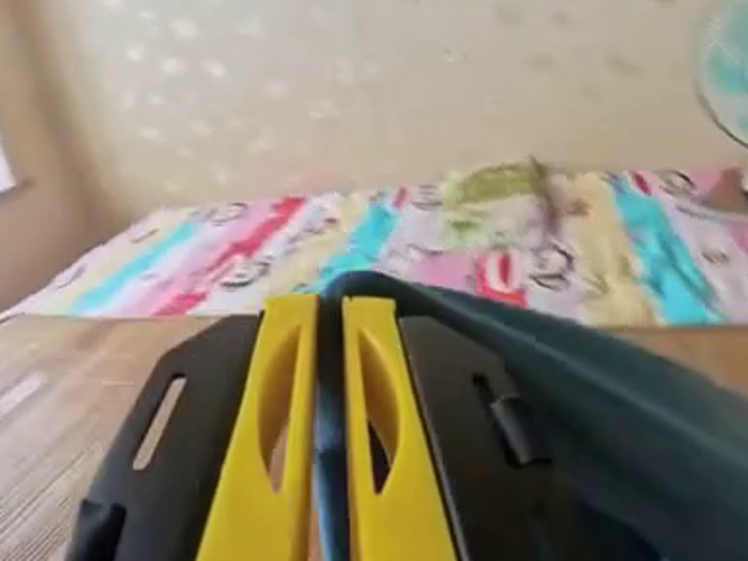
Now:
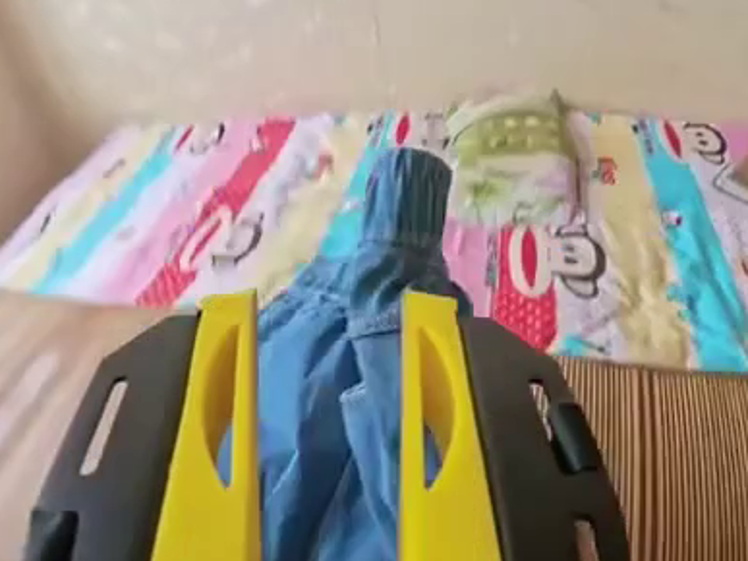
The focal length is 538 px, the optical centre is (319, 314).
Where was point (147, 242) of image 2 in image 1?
[169, 279]
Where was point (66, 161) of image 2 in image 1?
[103, 232]
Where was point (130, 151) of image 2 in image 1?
[161, 224]
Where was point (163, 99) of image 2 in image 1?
[193, 183]
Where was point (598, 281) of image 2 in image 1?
[567, 277]
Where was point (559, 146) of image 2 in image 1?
[533, 189]
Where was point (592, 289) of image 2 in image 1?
[561, 283]
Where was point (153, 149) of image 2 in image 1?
[182, 223]
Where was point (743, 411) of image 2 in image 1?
[713, 352]
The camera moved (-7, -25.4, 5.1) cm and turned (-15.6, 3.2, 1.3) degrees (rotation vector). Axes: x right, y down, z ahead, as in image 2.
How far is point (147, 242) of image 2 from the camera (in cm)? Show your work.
Same point in image 1: (169, 279)
Lens distortion: small
With the camera's turn undone = (169, 279) rotated by (15.6, -3.2, -1.3) degrees = (124, 127)
Parallax in y = 127 - 242 = -115 px
Pixels from centre = 127 - 314 = -187 px
Depth = (focal length * move down - pixels from centre * move ahead) / parallax = (538 * (-25.4) - (-187) * 5.1) / (-115) = (-13665.2 - (-953.7)) / (-115) = -12711.5 / (-115) = 110.5 cm
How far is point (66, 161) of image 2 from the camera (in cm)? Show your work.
Same point in image 1: (103, 232)
Lens distortion: too large to triangulate
Estimated depth: about 177.8 cm
